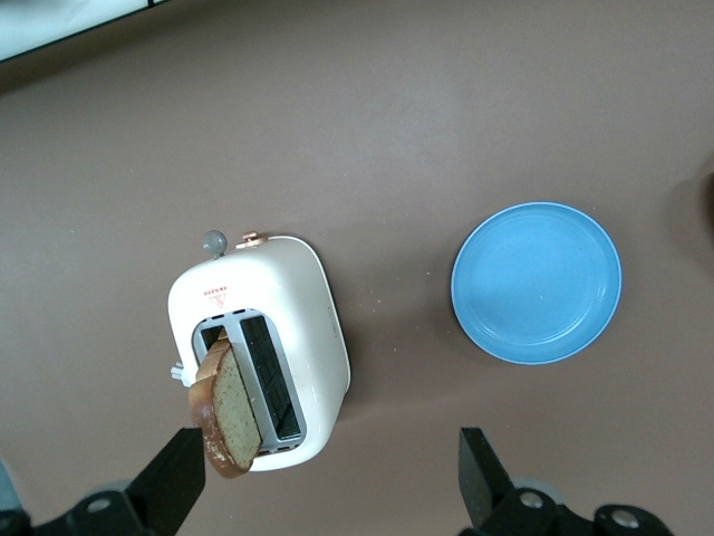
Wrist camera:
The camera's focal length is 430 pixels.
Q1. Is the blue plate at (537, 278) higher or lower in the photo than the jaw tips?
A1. higher

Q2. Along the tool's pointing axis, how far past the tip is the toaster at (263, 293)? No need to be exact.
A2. 244 millimeters

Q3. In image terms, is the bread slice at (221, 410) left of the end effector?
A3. yes

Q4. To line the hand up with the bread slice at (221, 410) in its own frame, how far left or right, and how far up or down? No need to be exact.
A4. left by 109 millimeters and down by 72 millimeters

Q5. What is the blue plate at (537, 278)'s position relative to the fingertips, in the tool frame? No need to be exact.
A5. right by 227 millimeters, up by 23 millimeters and forward by 372 millimeters

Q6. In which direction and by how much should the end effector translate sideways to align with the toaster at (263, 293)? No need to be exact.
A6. left by 81 millimeters

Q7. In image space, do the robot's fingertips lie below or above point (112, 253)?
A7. below

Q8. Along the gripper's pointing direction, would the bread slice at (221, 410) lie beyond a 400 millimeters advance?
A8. no

